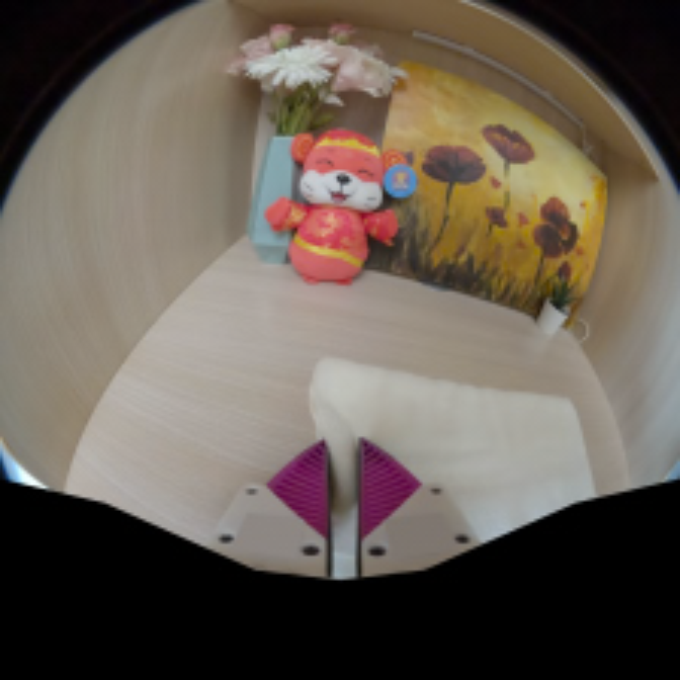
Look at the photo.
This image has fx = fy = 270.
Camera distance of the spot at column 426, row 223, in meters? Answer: The distance between the camera and the spot at column 426, row 223 comes out to 0.362 meters.
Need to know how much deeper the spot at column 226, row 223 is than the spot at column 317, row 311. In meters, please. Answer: Along the optical axis, the spot at column 226, row 223 is offset behind the spot at column 317, row 311 by 0.066 meters.
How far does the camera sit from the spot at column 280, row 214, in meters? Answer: The camera sees the spot at column 280, row 214 at a depth of 0.304 meters.
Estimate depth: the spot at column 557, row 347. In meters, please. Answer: The distance between the lens and the spot at column 557, row 347 is 0.359 meters.
